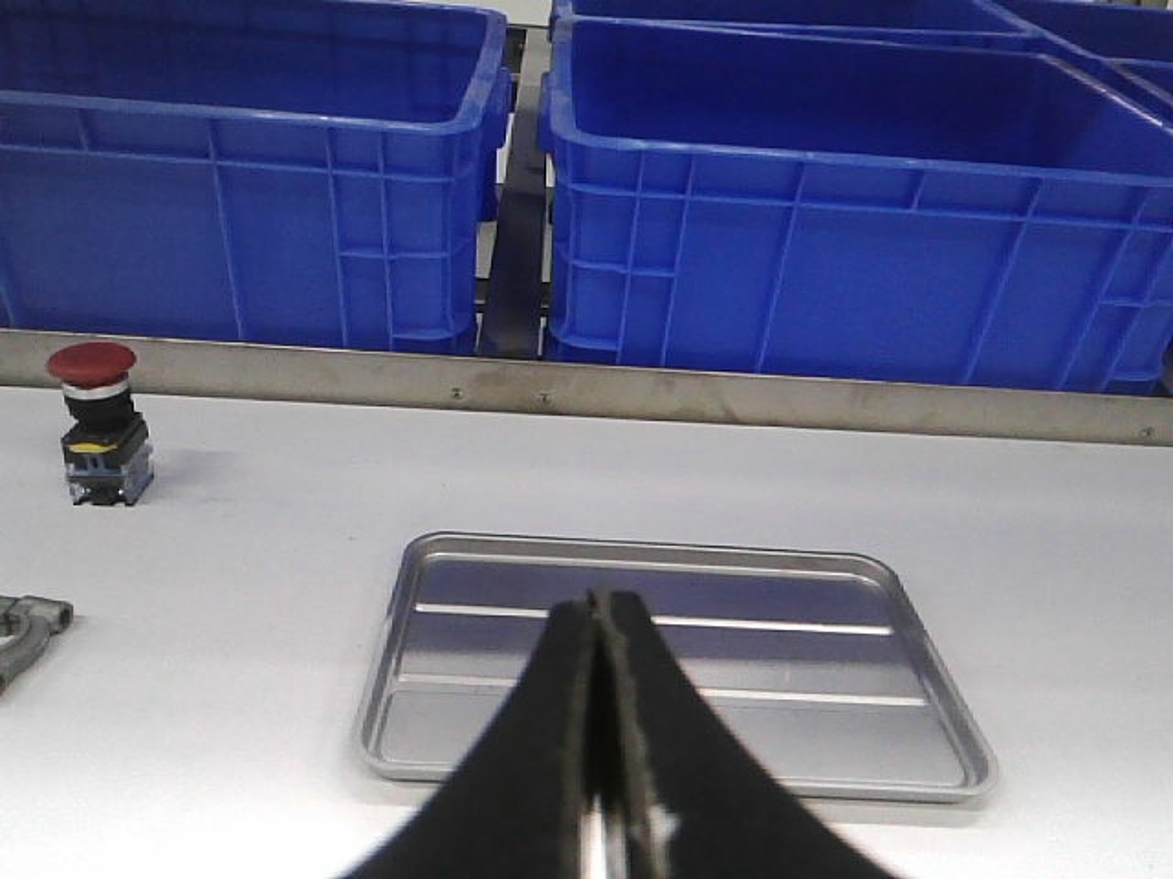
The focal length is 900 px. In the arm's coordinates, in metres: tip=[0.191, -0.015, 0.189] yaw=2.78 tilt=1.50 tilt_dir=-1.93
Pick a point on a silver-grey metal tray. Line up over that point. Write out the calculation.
Silver-grey metal tray: pixel (809, 651)
Where the gripper would land: below the image
Gap right in the image ≈ 0.102 m
Gap up in the image ≈ 0.229 m
Image right, in the arm's axes = (cos(yaw), sin(yaw)) = (cos(2.78), sin(2.78)) = (-0.935, 0.354)
Image up, in the arm's axes = (-sin(yaw), cos(yaw)) = (-0.354, -0.935)
Move = gap right × image right + gap up × image up = 0.102 × (-0.935, 0.354) + 0.229 × (-0.354, -0.935) = (-0.176, -0.178) m
New position = tip + move = (0.191, -0.015) + (-0.176, -0.178) = (0.015, -0.193) m
Distance to move = √((-0.176)² + (-0.178)²) = 0.250 m
Lined up before the move (within 0.02 m)? 0.250 ≥ 0.02, so no
